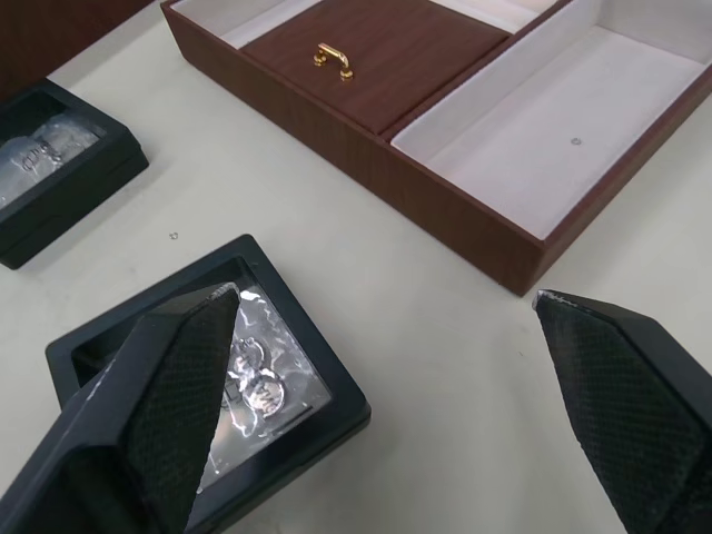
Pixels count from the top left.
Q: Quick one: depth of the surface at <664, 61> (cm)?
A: It's 18.5 cm away.
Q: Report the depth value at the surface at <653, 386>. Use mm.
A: 64 mm, roughly.
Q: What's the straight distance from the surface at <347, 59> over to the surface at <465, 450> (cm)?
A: The distance is about 14.6 cm.
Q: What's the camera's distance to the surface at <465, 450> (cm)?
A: It's about 11.6 cm away.
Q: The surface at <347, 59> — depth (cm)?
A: 16.9 cm or so.
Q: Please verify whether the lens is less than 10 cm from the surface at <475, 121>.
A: No
